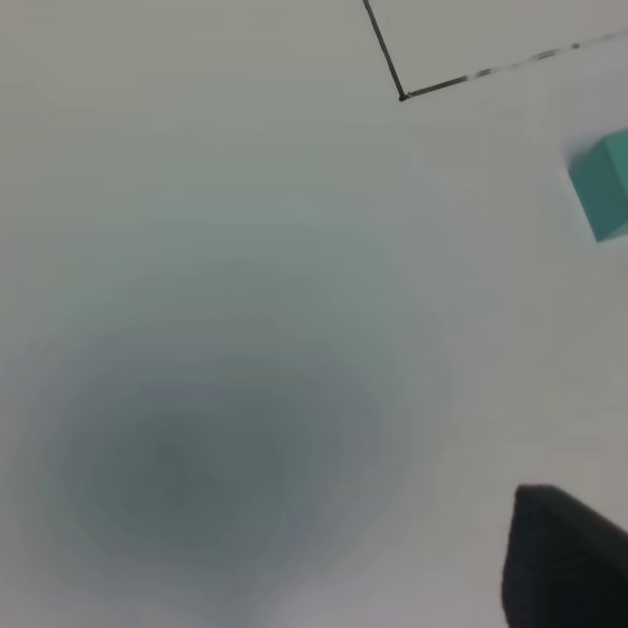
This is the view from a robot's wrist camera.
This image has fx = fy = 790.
The left-right offset of the teal cube at (606, 175) with respect to the end effector is 17.3 centimeters to the right.
The gripper's remaining advance to be level with the teal cube at (606, 175) is 26.6 centimeters.
